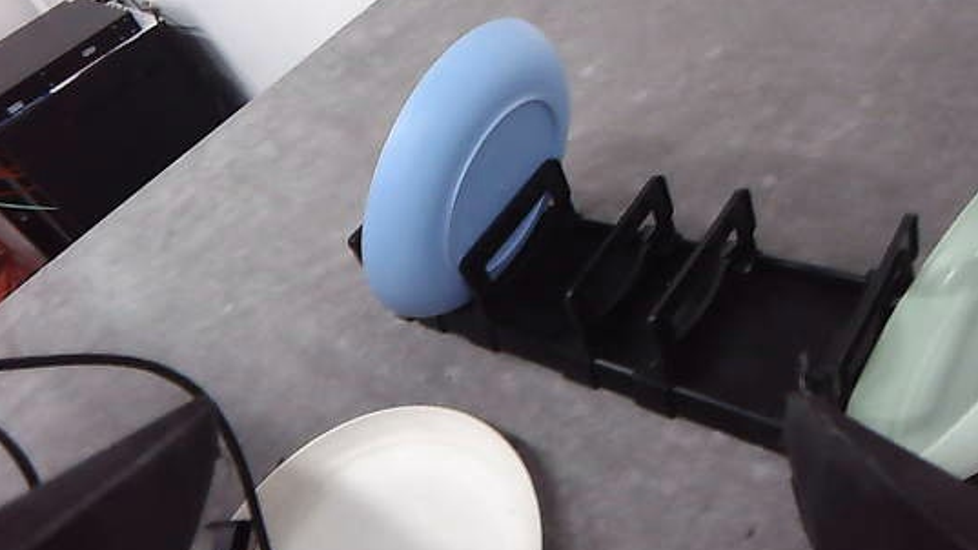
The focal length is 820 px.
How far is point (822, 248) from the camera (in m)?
0.50
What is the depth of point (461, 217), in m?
0.47
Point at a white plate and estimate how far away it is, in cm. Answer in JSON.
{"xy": [407, 509], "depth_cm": 47.0}
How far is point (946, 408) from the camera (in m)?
0.36
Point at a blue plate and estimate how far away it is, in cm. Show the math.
Location: (479, 122)
Endpoints: (375, 294), (544, 38)
Apparent size = sqrt((544 - 375)^2 + (294 - 38)^2) = 307 px
True size: about 18.1 cm
Distance from the camera = focal length * true size / apparent size = 820 * 18.1 / 307 = 48.3 cm
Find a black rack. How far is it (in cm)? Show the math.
Location: (702, 328)
Endpoints: (494, 221), (873, 341)
Apparent size = sqrt((873 - 494)^2 + (341 - 221)^2) = 398 px
True size: about 22.4 cm
Distance from the camera = focal length * true size / apparent size = 820 * 22.4 / 398 = 46.2 cm
